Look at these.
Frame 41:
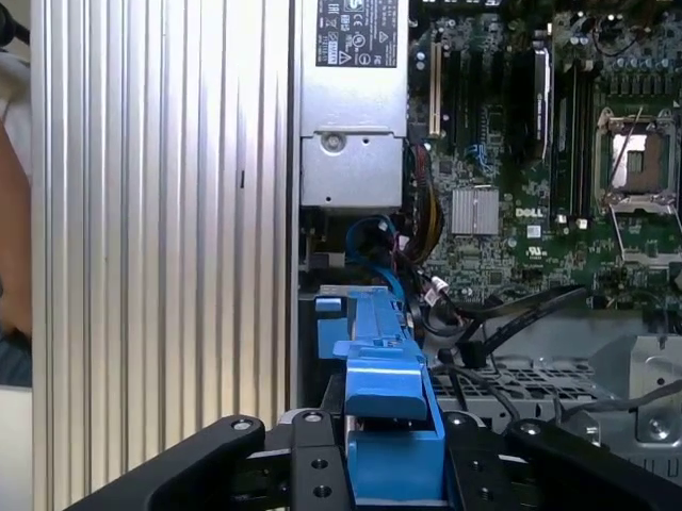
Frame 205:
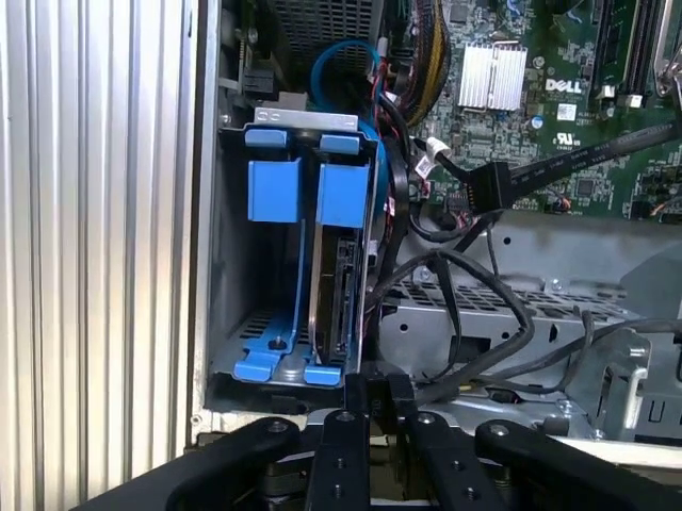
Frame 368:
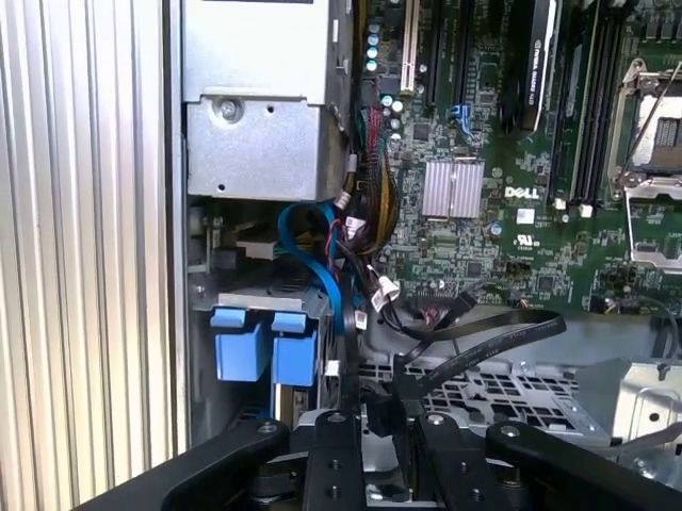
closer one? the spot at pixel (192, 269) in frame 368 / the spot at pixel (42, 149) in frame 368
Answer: The spot at pixel (192, 269) in frame 368
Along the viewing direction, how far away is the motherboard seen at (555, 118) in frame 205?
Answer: Around 12.0 inches
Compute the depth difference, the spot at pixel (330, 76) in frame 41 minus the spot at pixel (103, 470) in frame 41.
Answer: Around -7.0 inches
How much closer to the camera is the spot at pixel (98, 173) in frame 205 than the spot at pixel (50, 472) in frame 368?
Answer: 3.6 inches
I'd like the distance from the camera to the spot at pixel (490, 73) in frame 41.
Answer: Around 15.5 inches
